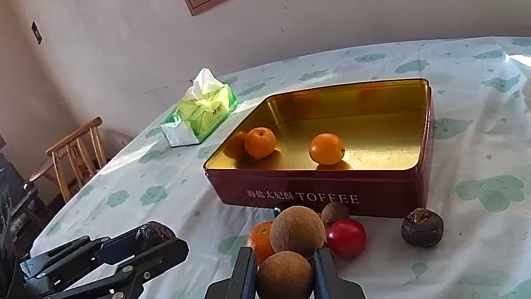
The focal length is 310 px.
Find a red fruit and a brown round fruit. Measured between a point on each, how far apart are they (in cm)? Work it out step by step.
Red fruit: pixel (345, 234), depth ~ 22.9 cm
Brown round fruit: pixel (284, 276), depth ~ 10.4 cm
Gap in the image plane ~ 4.7 cm
Depth gap = 22.9 - 10.4 = 12.5 cm
Total distance = sqrt(gap in the image plane**2 + depth gap**2) = sqrt(4.7**2 + 12.5**2) = 13.4 cm
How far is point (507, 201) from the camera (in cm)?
21.0
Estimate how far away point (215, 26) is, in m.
0.95
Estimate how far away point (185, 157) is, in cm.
50.6
